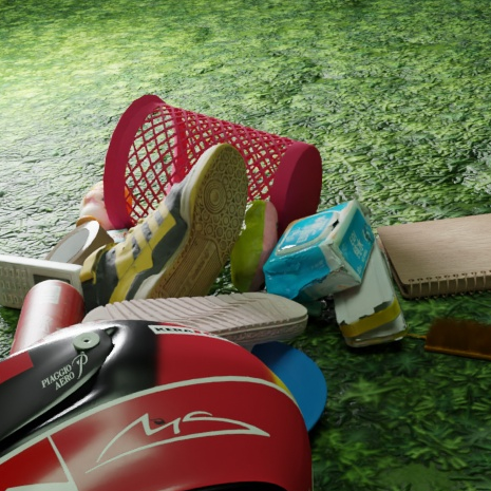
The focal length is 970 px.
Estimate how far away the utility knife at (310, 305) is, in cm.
103.7
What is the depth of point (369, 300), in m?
0.99
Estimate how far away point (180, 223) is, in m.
1.00
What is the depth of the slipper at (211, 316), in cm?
88.3
